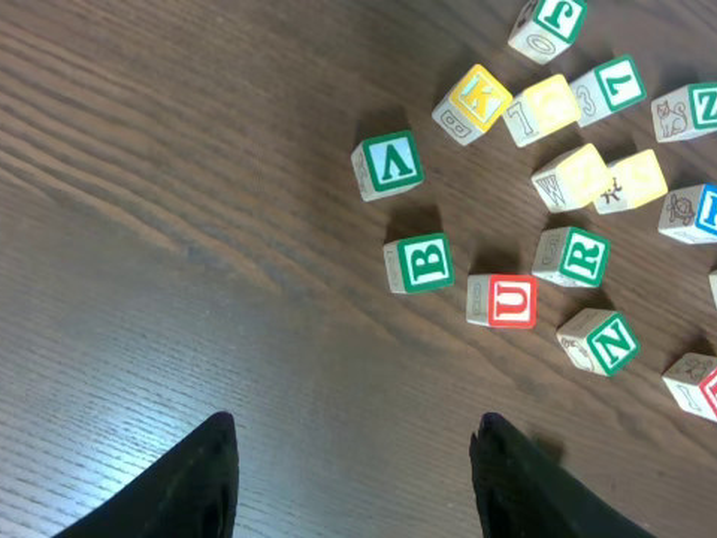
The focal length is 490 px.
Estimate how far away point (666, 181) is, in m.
0.338
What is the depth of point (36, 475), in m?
0.259
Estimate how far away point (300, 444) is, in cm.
28.6
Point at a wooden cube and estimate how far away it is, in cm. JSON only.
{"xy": [701, 378], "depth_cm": 30.7}
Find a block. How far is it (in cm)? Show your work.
Pixel: (469, 111)
Edges: (454, 88), (492, 126)
Apparent span = √((492 - 454)² + (126 - 88)²) = 54 px
Physical span ≈ 3.1 cm
Depth = focal length × physical span / apparent span = 490 × 3.1 / 54 = 28.1 cm
